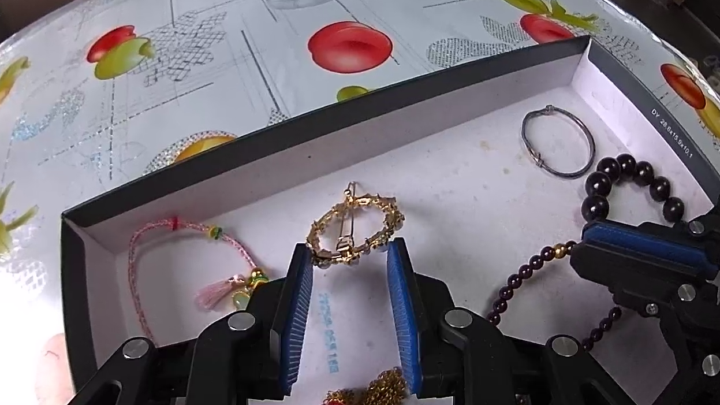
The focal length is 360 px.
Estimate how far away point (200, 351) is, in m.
0.07
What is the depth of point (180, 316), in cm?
12.4
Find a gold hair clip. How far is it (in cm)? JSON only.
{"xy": [346, 252], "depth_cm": 13.4}
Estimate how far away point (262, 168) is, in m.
0.14
